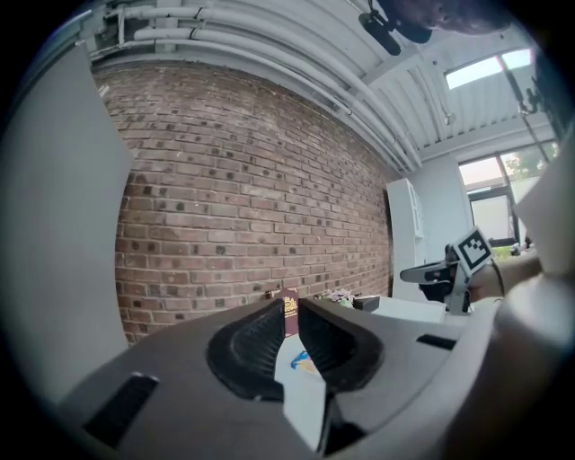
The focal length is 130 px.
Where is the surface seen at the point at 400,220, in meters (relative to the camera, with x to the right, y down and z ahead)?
(1.242, -0.098, 1.257)

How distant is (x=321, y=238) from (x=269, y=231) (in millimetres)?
344

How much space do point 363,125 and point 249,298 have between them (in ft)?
6.384

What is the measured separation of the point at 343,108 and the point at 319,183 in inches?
38.77

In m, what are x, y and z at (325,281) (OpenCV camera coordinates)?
(0.236, 0.335, 0.817)

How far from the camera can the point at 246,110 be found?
0.674 meters

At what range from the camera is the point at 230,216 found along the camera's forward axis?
22.97 inches

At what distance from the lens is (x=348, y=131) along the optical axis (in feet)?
4.111

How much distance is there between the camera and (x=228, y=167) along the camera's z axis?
598 millimetres

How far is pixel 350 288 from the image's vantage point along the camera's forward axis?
93.9cm

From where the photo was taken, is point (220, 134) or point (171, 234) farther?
point (220, 134)

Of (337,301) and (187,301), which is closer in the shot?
(187,301)

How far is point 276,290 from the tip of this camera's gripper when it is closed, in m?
0.548

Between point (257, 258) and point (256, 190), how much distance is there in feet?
1.114

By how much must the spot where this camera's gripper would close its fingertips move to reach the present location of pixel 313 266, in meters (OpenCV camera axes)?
(0.137, 0.167, 0.671)

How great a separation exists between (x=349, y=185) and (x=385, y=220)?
0.752 metres

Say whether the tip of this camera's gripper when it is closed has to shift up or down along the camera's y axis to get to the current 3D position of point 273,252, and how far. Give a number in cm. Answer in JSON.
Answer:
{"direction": "down", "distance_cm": 6.1}

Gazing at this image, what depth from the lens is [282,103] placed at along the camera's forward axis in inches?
32.71

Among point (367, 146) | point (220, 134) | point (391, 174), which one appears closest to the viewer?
point (220, 134)

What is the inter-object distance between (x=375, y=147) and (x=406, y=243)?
4.581 feet

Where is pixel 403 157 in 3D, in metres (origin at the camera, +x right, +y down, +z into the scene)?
(1.803, -1.127, 1.591)

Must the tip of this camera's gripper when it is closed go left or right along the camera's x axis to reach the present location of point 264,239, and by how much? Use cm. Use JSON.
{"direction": "left", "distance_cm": 12.6}

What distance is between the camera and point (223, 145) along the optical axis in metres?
0.591

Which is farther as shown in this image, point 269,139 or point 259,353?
point 269,139

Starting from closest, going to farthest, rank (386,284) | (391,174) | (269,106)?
(269,106)
(386,284)
(391,174)

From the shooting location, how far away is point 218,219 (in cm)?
55.6

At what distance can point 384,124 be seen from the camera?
3.903 ft
